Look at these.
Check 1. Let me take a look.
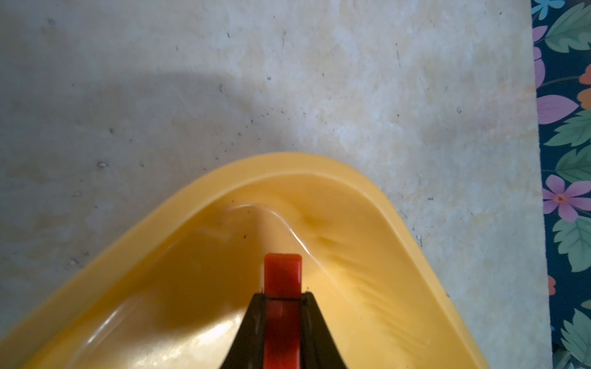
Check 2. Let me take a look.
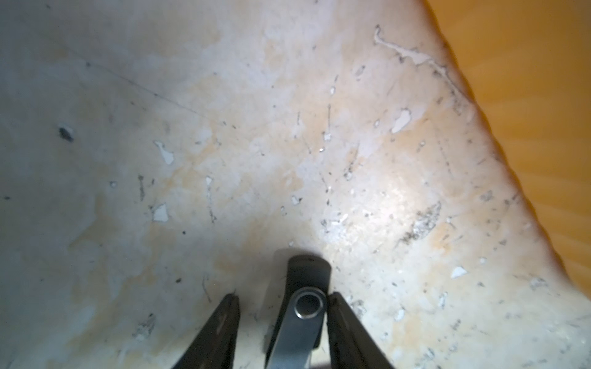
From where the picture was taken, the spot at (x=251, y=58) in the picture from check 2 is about 8.2cm away.
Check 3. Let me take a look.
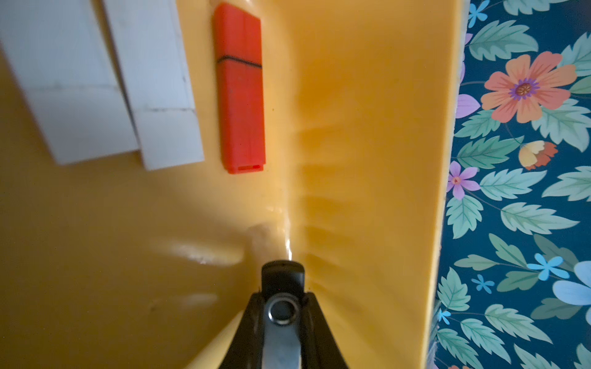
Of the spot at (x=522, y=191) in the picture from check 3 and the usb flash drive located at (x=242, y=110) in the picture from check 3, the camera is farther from the spot at (x=522, y=191) in the picture from check 3.
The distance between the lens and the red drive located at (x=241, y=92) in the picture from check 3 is 8.0cm.
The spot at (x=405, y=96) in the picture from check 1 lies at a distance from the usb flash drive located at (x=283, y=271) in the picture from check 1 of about 16.3cm.
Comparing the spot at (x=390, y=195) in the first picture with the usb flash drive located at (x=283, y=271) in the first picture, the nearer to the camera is the usb flash drive located at (x=283, y=271) in the first picture.
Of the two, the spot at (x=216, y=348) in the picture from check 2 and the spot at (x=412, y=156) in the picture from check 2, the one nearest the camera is the spot at (x=216, y=348) in the picture from check 2.
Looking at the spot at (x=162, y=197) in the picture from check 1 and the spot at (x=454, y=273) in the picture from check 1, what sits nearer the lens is the spot at (x=162, y=197) in the picture from check 1.
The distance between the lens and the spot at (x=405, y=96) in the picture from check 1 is 16.7cm.
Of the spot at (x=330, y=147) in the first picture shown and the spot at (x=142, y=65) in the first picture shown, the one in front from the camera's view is the spot at (x=142, y=65) in the first picture shown.
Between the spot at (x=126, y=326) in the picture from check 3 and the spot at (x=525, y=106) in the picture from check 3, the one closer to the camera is the spot at (x=126, y=326) in the picture from check 3.
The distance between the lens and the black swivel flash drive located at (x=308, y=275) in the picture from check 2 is 8.6cm.
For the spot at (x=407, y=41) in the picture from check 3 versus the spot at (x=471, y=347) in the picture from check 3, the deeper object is the spot at (x=471, y=347) in the picture from check 3.
